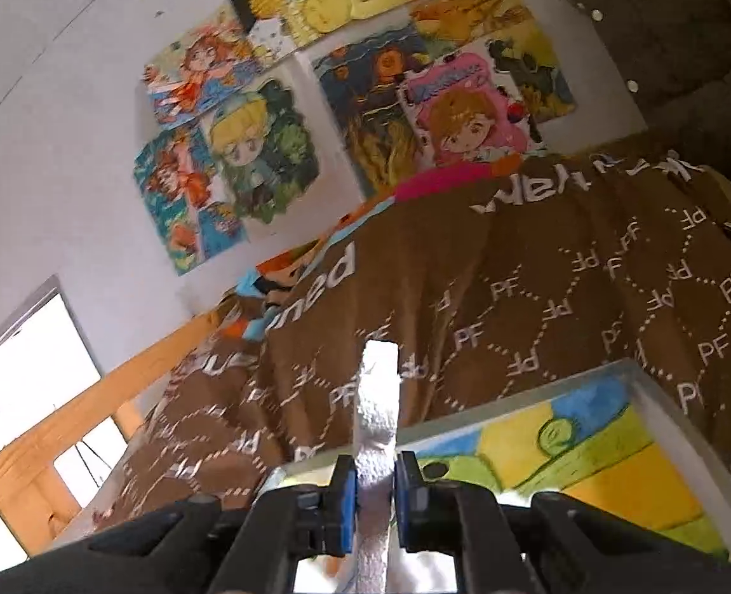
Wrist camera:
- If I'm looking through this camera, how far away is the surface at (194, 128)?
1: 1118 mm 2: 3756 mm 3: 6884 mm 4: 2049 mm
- 1
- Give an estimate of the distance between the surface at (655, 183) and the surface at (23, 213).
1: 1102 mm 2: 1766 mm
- 2
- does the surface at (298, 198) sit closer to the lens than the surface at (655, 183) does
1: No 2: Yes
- 1
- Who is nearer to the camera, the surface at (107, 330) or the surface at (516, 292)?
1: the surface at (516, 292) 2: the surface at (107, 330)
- 1
